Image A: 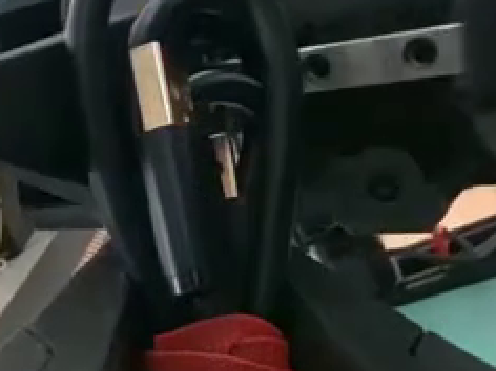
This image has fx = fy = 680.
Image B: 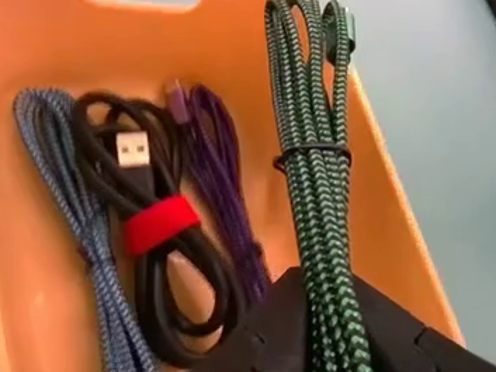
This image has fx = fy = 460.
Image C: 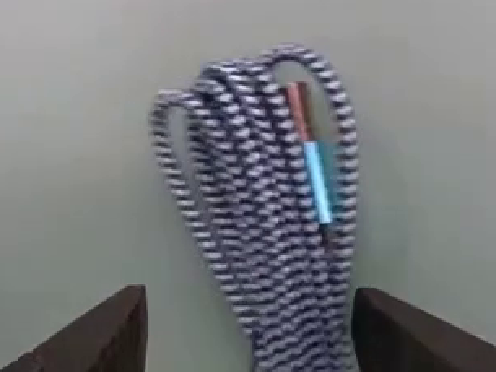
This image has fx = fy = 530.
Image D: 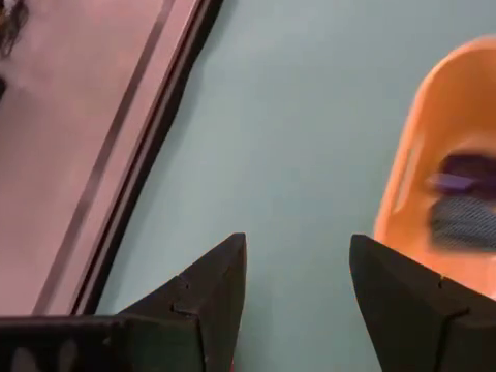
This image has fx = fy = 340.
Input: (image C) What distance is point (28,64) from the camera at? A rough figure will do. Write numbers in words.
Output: thirteen centimetres
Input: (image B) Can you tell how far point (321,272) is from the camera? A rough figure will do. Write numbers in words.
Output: nine centimetres
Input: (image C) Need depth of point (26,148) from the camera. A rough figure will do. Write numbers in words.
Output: thirteen centimetres
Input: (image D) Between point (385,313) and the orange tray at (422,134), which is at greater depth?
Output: the orange tray at (422,134)
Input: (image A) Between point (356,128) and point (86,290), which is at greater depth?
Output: point (356,128)
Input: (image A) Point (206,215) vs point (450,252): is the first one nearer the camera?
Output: yes
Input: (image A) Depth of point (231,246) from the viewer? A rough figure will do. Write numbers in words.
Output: nine centimetres
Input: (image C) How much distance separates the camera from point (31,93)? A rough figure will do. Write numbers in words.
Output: thirteen centimetres
